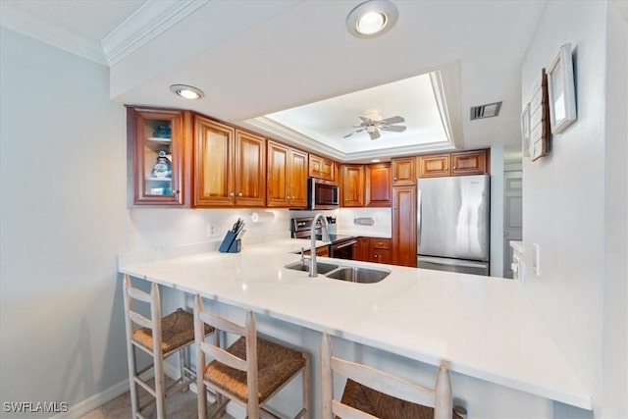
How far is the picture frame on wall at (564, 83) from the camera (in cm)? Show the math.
Opposite edges: (560, 47), (565, 129)
Physical span ≈ 22.0 cm
Apparent span = √((565 - 560)² + (129 - 47)²) = 82 px
Focal length ≈ 260 px
Depth = focal length × physical span / apparent span = 260 × 22.0 / 82 = 69.8 cm
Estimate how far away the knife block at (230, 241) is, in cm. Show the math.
Opposite edges: (219, 246), (241, 246)
Physical span ≈ 21.1 cm
Apparent span = 241 - 219 = 22 px
Depth = focal length × physical span / apparent span = 260 × 21.1 / 22 = 249.4 cm
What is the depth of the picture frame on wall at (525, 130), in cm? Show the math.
Opposite edges: (526, 104), (525, 157)
Physical span ≈ 22.6 cm
Apparent span = √((526 - 525)² + (157 - 104)²) = 53 px
Depth = focal length × physical span / apparent span = 260 × 22.6 / 53 = 110.9 cm
